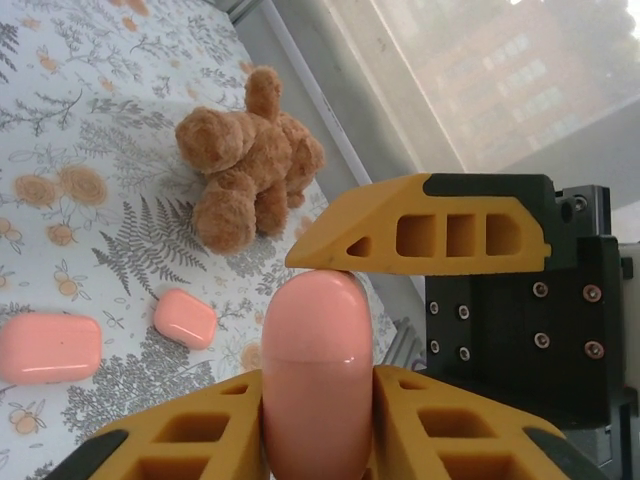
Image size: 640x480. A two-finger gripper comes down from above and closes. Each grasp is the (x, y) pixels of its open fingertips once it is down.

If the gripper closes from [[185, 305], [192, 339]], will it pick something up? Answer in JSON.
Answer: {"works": false, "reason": "too_narrow"}

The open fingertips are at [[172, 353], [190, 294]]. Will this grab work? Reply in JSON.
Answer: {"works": true}

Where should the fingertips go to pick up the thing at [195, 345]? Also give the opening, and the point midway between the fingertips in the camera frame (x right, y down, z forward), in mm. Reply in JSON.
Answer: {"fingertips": [[173, 359], [190, 290]], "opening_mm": 72, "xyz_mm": [-122, 75, 359]}

